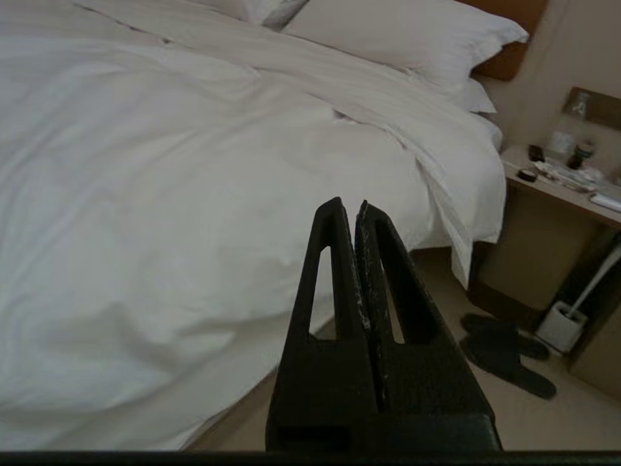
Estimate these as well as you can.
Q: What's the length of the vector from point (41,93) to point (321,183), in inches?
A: 15.6
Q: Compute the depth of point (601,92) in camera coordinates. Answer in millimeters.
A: 1439
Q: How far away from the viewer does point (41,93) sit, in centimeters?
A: 56.5
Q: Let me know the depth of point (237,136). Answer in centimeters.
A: 58.6
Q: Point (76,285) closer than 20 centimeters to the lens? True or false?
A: false
